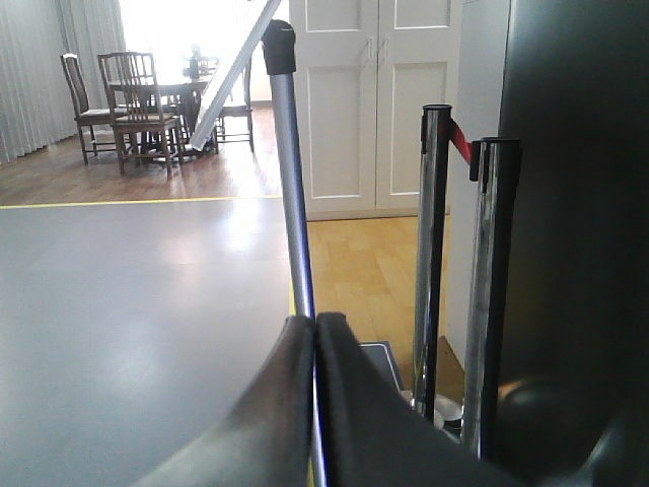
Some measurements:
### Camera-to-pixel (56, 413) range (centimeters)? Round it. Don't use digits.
One hundred fifty-two centimetres

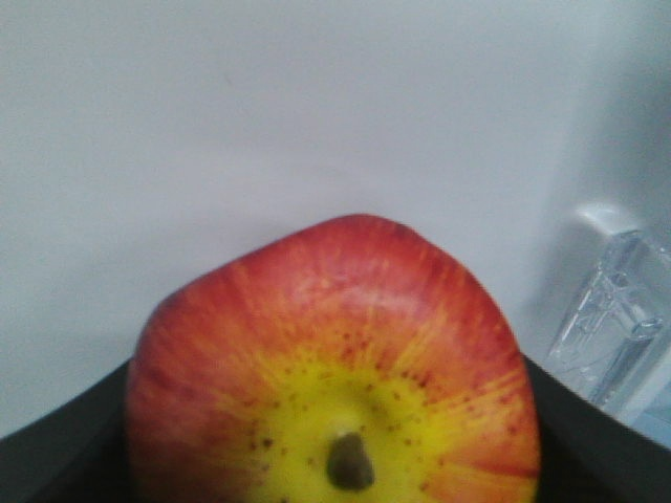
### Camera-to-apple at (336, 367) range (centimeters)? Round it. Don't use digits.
Eight centimetres

